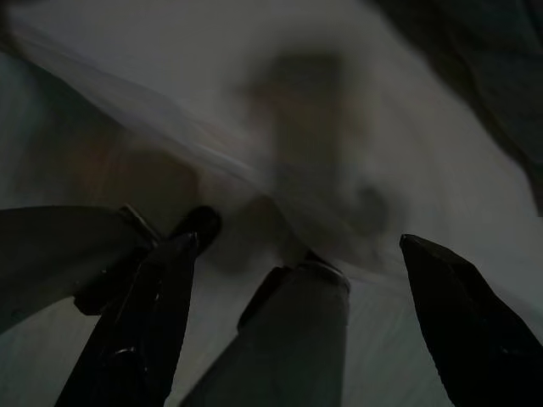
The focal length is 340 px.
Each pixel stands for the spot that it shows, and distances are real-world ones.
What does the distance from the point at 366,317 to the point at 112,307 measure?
624mm

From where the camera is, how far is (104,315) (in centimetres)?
7.1

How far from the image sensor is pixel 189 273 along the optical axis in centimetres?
10.2

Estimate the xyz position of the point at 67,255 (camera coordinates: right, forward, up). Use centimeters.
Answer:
(-16.9, 28.4, -4.7)

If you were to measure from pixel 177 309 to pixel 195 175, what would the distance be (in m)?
0.608

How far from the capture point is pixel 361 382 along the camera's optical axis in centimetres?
63.5

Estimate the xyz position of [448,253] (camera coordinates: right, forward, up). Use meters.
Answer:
(0.049, 0.094, -0.015)

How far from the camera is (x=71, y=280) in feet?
0.962

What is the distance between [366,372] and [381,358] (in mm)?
39

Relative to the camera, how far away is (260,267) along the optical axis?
0.652m

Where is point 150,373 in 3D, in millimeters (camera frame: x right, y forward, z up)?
(-25, 70, -36)

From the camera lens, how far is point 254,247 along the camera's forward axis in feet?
2.119

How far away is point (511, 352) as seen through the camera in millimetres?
66

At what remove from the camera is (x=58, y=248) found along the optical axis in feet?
0.916

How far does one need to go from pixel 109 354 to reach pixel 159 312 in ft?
0.044

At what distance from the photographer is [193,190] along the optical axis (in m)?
0.677
